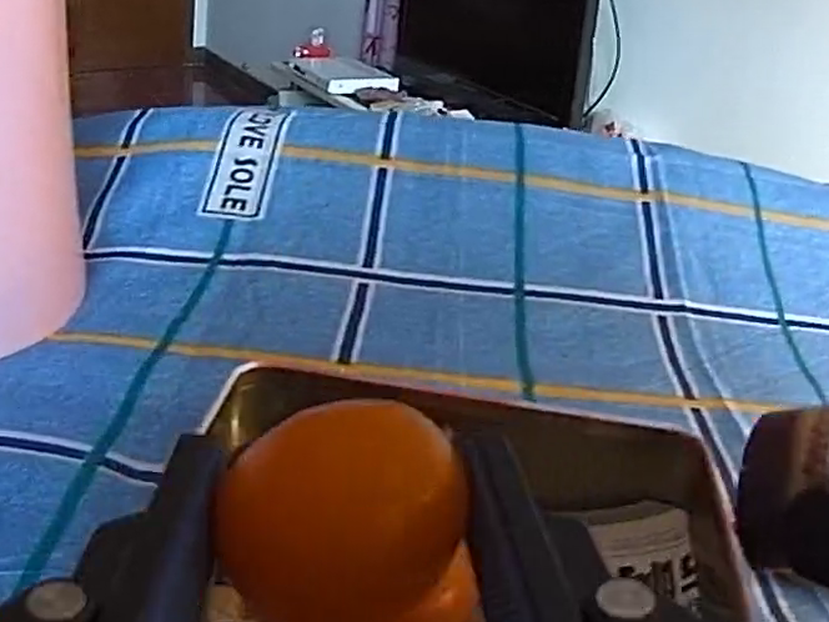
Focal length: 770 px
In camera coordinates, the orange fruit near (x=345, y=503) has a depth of 10.0 centimeters.
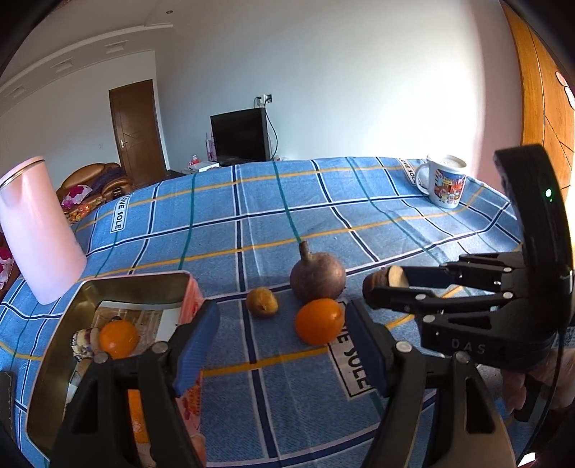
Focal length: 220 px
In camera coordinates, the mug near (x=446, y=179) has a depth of 32.3 centimeters.
